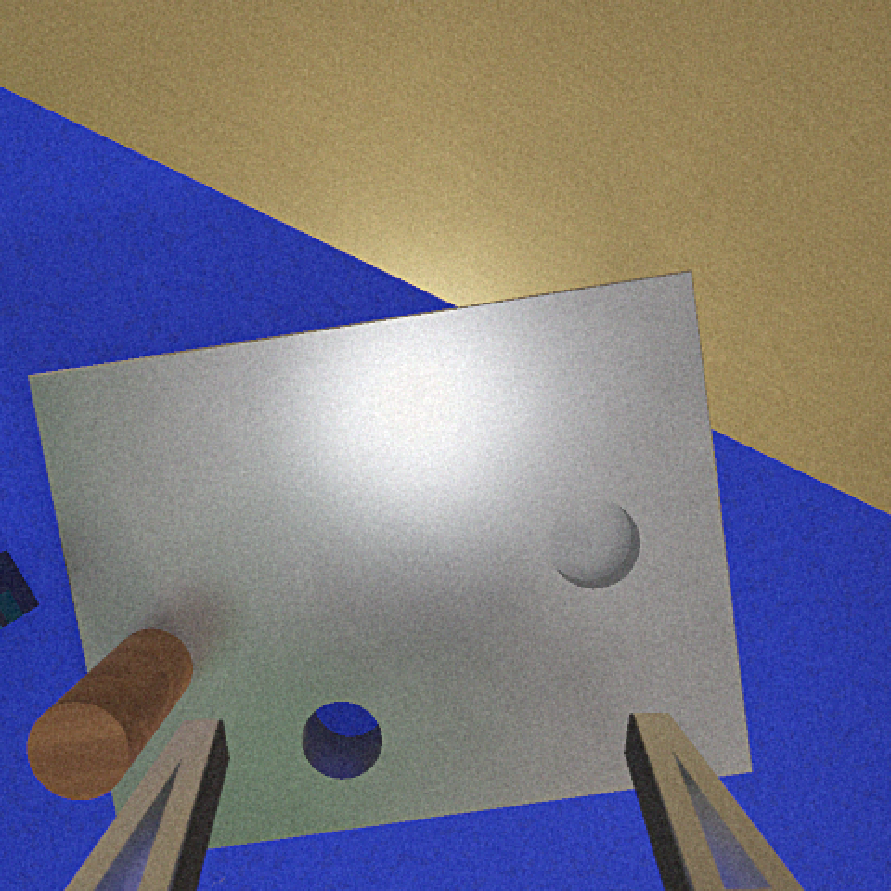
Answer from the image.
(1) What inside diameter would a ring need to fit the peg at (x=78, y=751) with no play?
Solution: About 0.018 m.
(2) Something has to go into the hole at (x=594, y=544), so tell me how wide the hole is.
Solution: About 0.020 m.
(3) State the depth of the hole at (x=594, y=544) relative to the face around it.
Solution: About 0.007 m.
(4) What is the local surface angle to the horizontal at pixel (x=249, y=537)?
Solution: About 0°.
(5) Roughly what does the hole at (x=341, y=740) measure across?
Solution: About 0.018 m.
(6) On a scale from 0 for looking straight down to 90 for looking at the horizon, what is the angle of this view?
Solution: About 6°.
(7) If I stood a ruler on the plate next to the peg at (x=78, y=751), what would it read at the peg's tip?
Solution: About 0.039 m.
